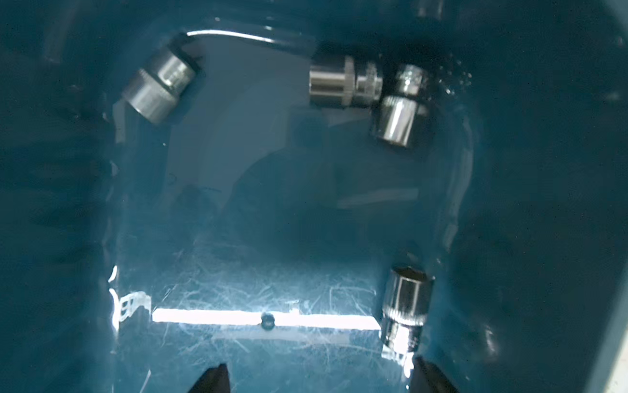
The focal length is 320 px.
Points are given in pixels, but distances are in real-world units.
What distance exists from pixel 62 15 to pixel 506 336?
0.155 m

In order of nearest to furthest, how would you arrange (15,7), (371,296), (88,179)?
(15,7)
(88,179)
(371,296)

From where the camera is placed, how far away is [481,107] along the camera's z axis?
0.117m

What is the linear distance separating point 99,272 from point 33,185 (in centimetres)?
4.4

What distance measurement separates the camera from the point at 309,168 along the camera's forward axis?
130 mm

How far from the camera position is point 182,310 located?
0.138m

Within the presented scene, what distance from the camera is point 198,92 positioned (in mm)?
123

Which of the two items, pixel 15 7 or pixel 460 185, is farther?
pixel 460 185

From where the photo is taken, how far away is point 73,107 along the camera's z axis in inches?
4.09

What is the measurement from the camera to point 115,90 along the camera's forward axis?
0.380 ft

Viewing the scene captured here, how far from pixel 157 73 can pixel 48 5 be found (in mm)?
33

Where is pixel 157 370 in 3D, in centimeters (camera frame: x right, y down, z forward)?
(-6.9, 7.1, 14.2)

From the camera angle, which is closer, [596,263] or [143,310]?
[596,263]

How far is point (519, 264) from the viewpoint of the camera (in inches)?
4.02

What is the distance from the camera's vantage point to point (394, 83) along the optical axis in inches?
4.56

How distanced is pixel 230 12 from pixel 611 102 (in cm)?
11.2

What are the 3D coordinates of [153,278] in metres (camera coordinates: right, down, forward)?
(-0.067, 0.032, 0.135)

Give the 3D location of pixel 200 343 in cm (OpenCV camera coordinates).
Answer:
(-4.9, 5.9, 14.1)

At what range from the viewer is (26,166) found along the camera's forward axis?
94mm

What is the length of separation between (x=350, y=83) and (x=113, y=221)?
0.104 meters

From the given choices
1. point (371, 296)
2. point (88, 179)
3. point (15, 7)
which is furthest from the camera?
point (371, 296)
